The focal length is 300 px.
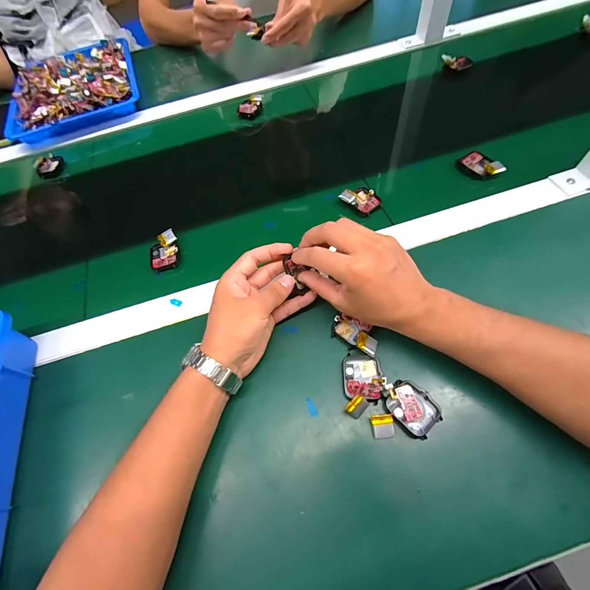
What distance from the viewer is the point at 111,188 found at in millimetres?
1043

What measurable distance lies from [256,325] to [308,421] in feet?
0.35

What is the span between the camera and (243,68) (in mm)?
815

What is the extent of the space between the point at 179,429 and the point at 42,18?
144.9 cm

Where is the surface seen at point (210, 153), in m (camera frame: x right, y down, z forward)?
(-0.295, -0.490, 1.053)

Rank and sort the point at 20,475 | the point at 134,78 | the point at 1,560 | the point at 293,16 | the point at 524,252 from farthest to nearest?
the point at 134,78 → the point at 293,16 → the point at 524,252 → the point at 20,475 → the point at 1,560

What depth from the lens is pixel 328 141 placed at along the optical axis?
247.8cm

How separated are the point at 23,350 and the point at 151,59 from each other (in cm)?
67.2

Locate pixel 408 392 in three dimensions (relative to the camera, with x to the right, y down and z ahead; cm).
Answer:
(10.7, 9.3, 28.7)

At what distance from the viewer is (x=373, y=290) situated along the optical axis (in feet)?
0.85

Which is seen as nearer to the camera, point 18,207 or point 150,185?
point 18,207

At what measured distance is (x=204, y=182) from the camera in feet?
3.67

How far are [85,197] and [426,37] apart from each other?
1.08 meters

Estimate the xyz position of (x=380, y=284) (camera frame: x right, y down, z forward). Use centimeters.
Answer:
(7.2, -0.9, 25.7)

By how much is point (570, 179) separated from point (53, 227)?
134.8cm

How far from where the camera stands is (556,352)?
0.24 m

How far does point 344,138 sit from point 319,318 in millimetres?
2478

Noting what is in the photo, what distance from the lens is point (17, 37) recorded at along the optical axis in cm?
100.1

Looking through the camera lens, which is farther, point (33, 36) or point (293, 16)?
point (33, 36)

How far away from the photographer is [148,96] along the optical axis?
602 mm

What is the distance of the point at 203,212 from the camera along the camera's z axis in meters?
1.20

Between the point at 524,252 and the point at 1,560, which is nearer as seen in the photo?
the point at 1,560

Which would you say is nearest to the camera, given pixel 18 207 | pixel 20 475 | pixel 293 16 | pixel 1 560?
pixel 1 560
